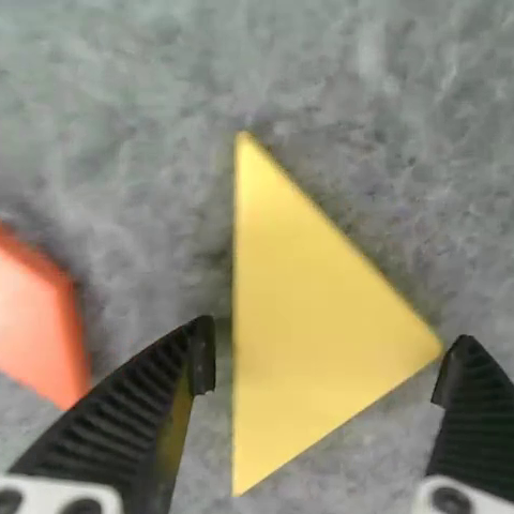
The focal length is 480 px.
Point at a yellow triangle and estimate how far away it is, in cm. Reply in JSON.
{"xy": [329, 337], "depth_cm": 11.2}
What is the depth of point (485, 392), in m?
0.097
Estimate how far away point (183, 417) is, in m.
0.103
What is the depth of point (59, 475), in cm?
7.7
